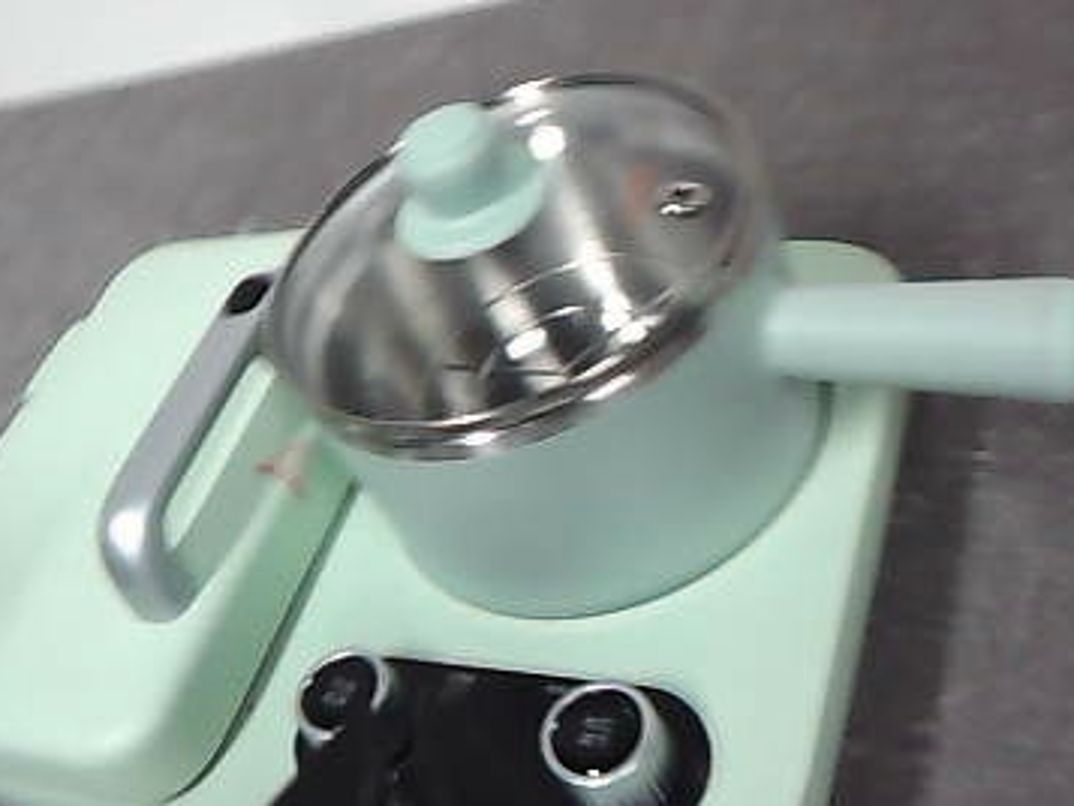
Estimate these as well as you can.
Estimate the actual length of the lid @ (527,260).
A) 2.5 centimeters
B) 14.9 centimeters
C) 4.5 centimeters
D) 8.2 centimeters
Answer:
B
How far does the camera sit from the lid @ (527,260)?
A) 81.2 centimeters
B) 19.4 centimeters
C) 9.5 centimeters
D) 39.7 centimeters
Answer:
D
